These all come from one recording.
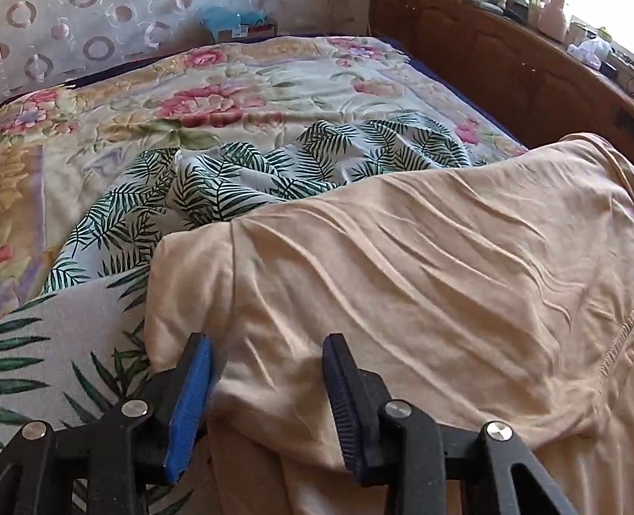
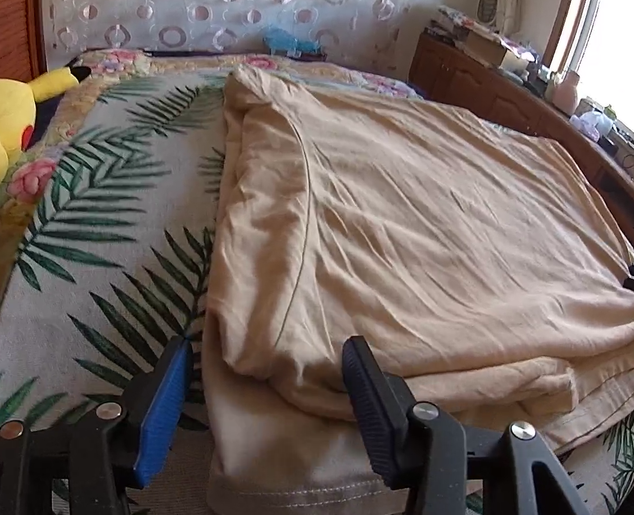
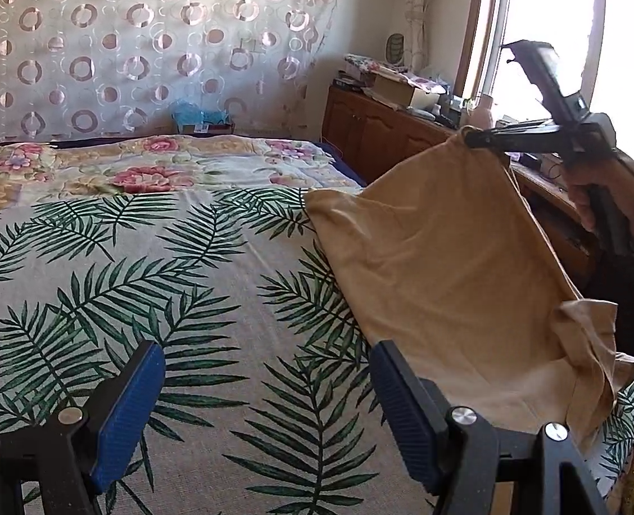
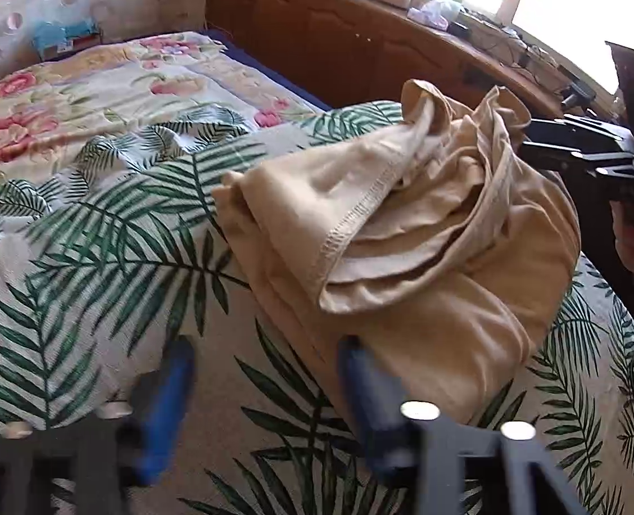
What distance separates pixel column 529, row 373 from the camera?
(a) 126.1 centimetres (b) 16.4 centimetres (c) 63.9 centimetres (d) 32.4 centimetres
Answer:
b
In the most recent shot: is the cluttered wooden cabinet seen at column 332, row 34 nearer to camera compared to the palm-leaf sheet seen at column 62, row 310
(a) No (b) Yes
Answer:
a
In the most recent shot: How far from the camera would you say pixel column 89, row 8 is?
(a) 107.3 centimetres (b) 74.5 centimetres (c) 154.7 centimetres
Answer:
a
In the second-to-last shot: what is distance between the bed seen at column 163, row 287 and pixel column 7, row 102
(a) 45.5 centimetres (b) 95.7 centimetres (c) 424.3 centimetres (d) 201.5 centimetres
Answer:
d
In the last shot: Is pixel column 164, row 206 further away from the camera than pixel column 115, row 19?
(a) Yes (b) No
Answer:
b
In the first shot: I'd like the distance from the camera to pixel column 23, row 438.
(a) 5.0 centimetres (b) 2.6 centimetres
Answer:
a
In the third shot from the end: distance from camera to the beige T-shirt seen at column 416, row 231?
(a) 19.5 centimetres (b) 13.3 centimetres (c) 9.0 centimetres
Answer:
a
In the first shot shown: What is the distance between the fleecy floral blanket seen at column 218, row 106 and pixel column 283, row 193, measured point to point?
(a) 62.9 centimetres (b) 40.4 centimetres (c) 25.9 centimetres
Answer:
b
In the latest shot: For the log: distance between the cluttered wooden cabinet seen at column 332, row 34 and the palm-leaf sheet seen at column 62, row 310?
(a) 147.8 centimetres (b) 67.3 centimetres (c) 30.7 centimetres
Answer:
a
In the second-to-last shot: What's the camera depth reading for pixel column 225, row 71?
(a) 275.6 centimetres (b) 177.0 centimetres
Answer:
b
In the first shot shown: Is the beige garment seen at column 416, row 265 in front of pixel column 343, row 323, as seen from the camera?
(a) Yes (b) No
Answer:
b
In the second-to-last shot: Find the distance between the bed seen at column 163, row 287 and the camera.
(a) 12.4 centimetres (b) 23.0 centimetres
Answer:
b
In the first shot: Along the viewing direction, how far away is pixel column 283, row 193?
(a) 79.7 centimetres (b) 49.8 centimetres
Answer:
b
